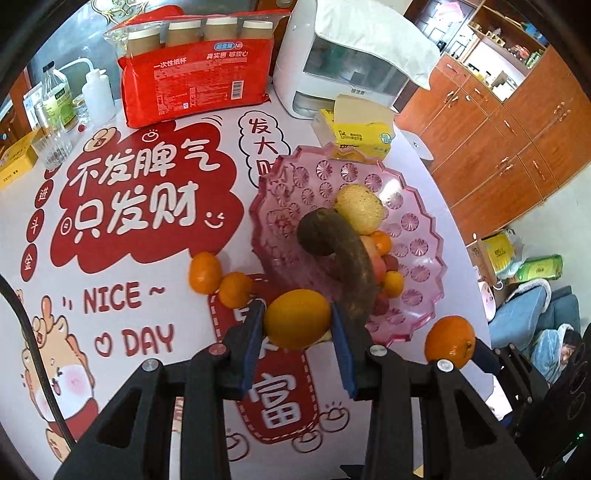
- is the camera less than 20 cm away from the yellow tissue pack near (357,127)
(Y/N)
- N
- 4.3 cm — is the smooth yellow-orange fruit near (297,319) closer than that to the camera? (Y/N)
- N
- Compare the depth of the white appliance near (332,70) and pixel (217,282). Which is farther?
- That's the white appliance near (332,70).
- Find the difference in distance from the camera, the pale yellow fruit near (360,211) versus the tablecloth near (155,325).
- Around 5.7 cm, I think.
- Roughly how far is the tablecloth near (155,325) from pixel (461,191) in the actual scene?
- Approximately 196.0 cm.
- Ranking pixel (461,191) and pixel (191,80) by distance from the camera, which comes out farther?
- It would be pixel (461,191).
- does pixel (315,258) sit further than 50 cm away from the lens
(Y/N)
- N
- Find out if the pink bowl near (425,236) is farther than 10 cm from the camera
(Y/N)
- Y
